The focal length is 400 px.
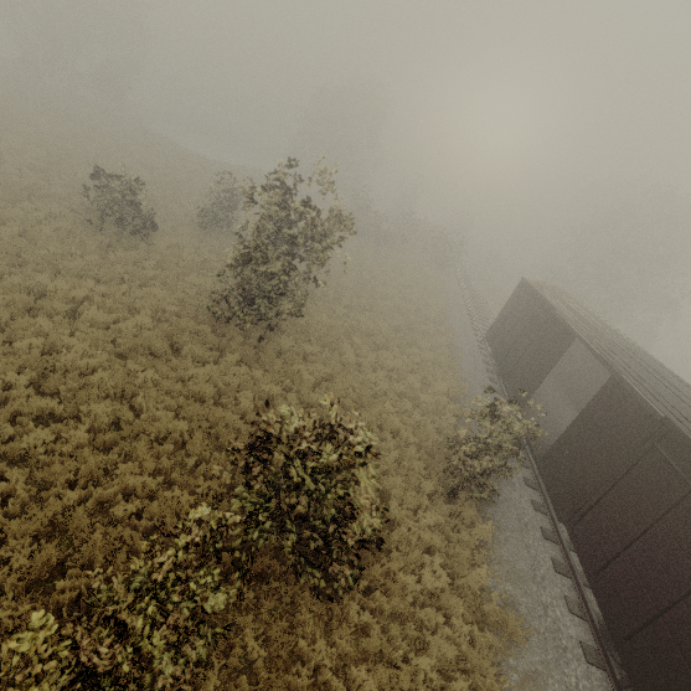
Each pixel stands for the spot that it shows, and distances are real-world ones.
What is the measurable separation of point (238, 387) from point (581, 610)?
418 inches

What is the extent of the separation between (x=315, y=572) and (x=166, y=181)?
29246 millimetres

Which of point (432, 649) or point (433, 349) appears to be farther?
point (433, 349)

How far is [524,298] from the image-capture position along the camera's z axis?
1943 centimetres

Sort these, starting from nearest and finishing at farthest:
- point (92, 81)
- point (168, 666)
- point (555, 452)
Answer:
point (168, 666), point (555, 452), point (92, 81)

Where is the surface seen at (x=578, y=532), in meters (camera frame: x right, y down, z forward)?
(5.57, 4.47, 9.97)

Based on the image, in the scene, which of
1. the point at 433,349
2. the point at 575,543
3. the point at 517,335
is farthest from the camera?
the point at 433,349

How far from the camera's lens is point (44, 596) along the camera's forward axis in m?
6.28

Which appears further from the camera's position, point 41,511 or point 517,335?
point 517,335

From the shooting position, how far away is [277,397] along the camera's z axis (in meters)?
12.9

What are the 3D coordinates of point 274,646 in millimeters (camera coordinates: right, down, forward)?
(-1217, 5095, 6837)

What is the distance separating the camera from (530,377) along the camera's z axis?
50.6 feet

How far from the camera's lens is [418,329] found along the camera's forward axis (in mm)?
23302

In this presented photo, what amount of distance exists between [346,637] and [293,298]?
952 centimetres

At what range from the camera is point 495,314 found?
33.7m

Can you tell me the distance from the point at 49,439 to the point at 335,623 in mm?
6879

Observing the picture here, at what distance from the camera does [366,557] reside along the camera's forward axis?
924 centimetres

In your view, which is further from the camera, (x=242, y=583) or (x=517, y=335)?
(x=517, y=335)

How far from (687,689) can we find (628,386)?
5.93m

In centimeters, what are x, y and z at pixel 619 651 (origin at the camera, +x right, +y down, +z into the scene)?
(506, 567, 782)

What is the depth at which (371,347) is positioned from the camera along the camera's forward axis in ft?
62.5

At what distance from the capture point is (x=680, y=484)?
8.11 meters

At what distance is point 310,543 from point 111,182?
17270 mm
